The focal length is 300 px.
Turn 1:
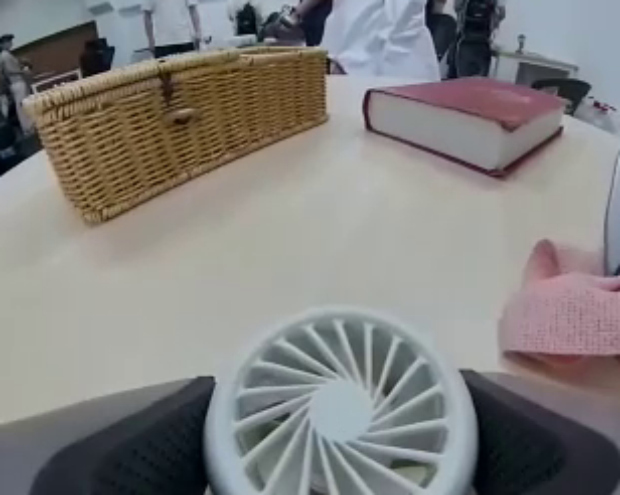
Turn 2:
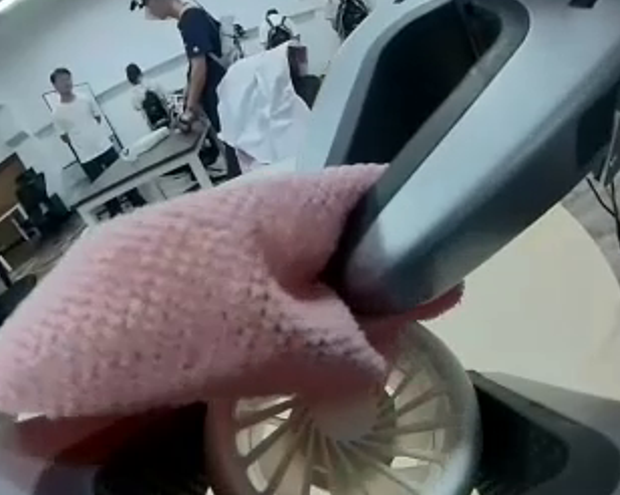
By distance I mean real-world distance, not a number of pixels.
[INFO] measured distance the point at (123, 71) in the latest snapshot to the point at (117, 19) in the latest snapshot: 29.5 inches
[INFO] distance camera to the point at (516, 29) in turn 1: 109.4 inches
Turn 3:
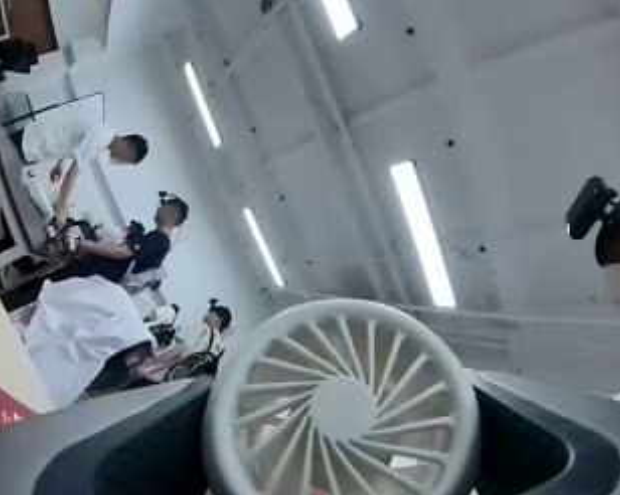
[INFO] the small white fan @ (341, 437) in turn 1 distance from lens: 3.1 inches
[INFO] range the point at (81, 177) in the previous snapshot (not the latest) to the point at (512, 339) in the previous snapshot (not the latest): 214.3 inches
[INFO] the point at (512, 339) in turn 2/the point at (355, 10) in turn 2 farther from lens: the point at (355, 10) in turn 2
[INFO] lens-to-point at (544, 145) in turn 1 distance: 12.3 inches
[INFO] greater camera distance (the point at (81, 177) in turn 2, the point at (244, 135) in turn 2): the point at (81, 177) in turn 2
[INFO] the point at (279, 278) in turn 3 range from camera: 178.2 inches
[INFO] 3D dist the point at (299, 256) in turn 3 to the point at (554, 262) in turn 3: 141.1 inches
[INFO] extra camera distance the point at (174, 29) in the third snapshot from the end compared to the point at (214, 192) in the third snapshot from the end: 85.1 inches
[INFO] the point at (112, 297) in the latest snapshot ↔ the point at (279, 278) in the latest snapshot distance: 133.1 inches
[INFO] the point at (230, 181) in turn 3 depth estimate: 195.2 inches
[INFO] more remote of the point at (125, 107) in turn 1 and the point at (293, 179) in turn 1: the point at (293, 179) in turn 1
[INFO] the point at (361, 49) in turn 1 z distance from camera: 36.1 inches
